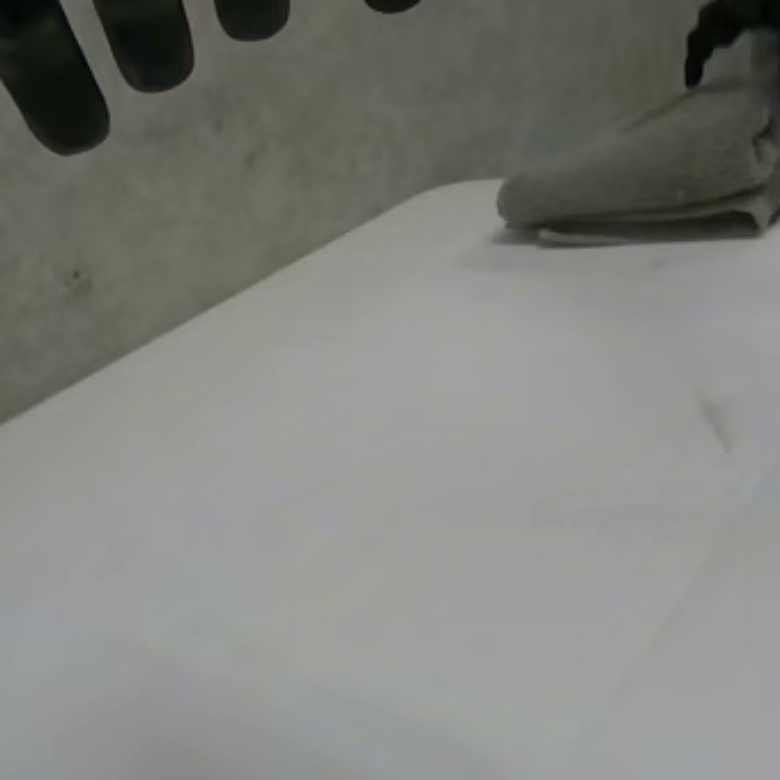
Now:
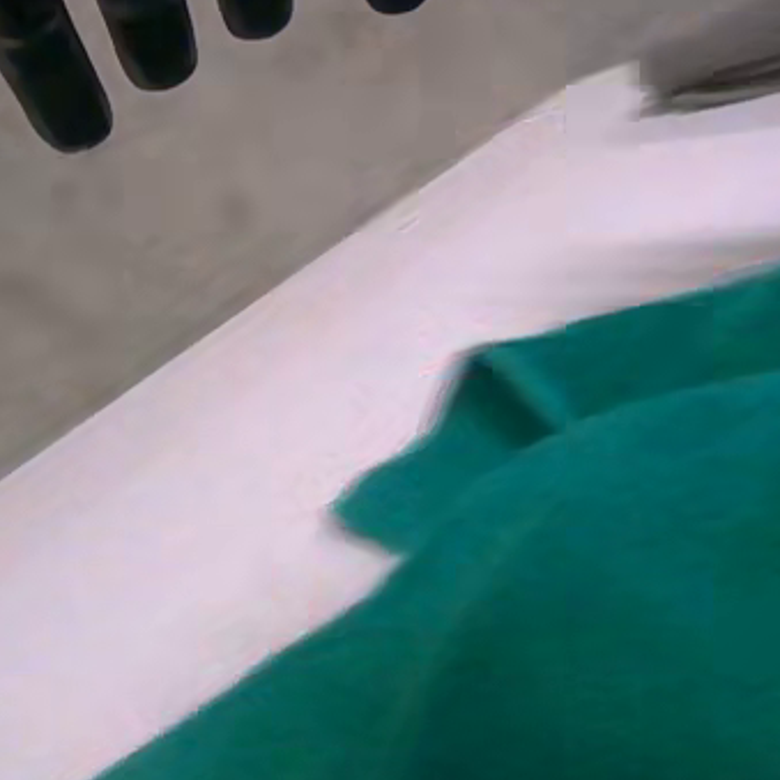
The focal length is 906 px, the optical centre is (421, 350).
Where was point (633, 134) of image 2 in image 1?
[494, 260]
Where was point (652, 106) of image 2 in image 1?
[512, 234]
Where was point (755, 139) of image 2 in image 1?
[609, 288]
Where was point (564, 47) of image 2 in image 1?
[429, 153]
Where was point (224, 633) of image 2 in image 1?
out of view
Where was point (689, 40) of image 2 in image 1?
[553, 180]
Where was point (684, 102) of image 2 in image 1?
[543, 237]
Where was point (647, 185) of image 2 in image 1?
[506, 319]
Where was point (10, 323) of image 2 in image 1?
out of view
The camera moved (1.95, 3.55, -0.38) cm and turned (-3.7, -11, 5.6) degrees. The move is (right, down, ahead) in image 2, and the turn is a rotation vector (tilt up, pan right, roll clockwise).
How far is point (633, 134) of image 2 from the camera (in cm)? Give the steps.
Same point in image 1: (494, 260)
Lens distortion: small
With the camera's turn undone = (494, 260) rotated by (3.7, 11, -5.6) degrees = (663, 180)
Disparity in y = 180 − 134 = 46 px
Pixels from centre = 180 − 350 = -170 px
Depth = (focal length × move down − pixels from centre × move ahead) / disparity = (906 × 3.55 − (-170) × (-0.38)) / 46 = (3216.3 − 64.6) / 46 = 3151.7 / 46 = 68.5 cm
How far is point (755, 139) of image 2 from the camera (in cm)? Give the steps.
Same point in image 1: (609, 288)
Lens distortion: small
With the camera's turn undone = (609, 288) rotated by (3.7, 11, -5.6) degrees = (792, 195)
Disparity in y = 195 − 139 = 56 px
Pixels from centre = 195 − 350 = -155 px
Depth = (focal length × move down − pixels from centre × move ahead) / disparity = (906 × 3.55 − (-155) × (-0.38)) / 56 = (3216.3 − 58.9) / 56 = 3157.4 / 56 = 56.4 cm
